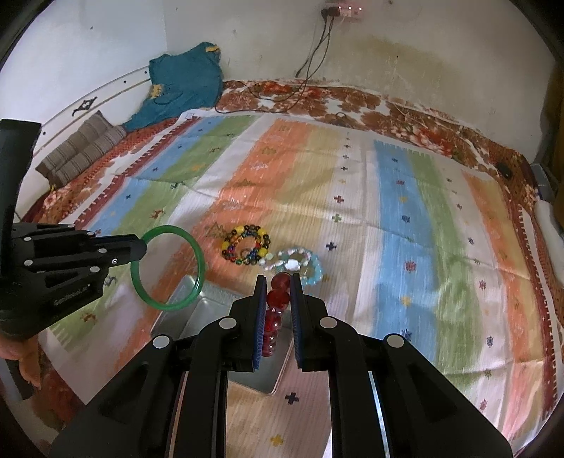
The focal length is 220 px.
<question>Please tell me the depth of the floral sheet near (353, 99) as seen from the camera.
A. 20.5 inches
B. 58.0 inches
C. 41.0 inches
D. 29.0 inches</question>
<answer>D. 29.0 inches</answer>
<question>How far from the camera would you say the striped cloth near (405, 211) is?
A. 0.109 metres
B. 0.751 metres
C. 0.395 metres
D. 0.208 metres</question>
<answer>C. 0.395 metres</answer>
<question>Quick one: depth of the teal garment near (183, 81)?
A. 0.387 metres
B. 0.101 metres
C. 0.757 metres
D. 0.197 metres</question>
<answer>C. 0.757 metres</answer>
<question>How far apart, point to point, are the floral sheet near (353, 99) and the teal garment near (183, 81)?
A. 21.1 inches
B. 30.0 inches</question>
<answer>B. 30.0 inches</answer>
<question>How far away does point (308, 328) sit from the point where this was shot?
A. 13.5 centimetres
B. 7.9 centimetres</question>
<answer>B. 7.9 centimetres</answer>
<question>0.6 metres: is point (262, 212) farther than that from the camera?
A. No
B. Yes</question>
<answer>A. No</answer>
